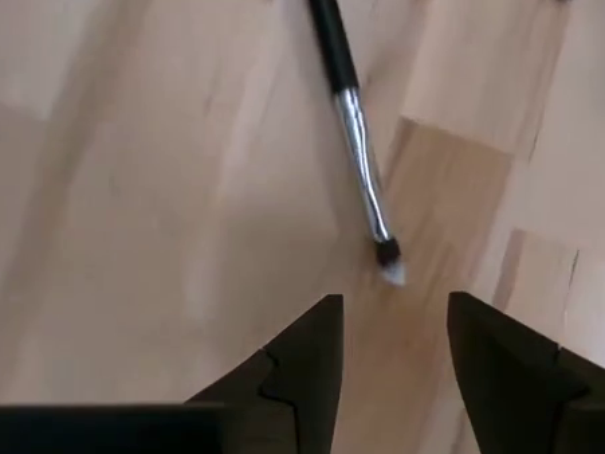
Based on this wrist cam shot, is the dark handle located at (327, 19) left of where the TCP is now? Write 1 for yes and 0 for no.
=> 1
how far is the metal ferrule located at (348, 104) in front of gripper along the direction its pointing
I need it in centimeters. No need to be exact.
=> 3 cm
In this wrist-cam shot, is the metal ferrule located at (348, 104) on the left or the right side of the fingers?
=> left
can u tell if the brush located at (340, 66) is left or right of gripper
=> left
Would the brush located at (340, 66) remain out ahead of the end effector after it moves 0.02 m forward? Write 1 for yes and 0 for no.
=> 1
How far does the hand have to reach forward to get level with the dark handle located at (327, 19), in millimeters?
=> 37 mm
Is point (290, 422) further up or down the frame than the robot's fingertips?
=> down
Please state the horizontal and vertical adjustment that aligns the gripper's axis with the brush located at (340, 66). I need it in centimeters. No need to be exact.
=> left by 2 cm, up by 6 cm
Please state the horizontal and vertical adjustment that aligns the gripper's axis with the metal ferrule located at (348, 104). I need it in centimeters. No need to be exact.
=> left by 1 cm, up by 5 cm
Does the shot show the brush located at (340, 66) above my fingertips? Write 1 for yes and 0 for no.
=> 1
